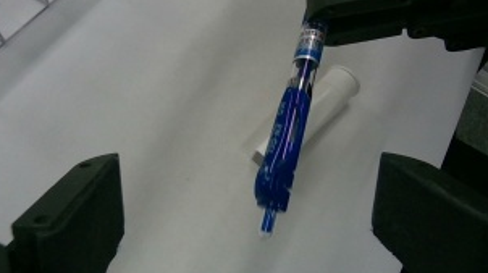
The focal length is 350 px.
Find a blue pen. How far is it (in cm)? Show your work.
Position in the image: (272, 181)
Endpoints: (273, 125), (303, 132)
Apparent size = √((303 - 273)² + (132 - 125)²) = 31 px
Actual size ≈ 1.2 cm
Depth = focal length × actual size / apparent size = 350 × 1.2 / 31 = 13.5 cm
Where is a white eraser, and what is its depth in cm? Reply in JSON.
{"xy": [336, 88], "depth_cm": 23.5}
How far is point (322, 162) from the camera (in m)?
0.240
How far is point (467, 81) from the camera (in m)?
0.289
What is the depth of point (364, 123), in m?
0.256
